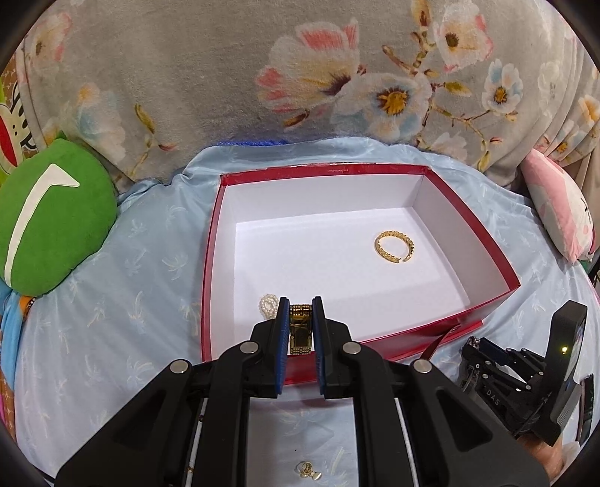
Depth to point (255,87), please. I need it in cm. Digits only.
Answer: 32.4
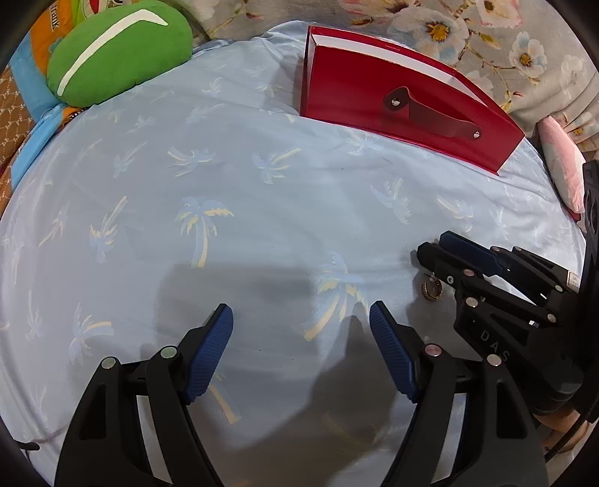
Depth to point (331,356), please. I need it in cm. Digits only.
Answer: 11.5
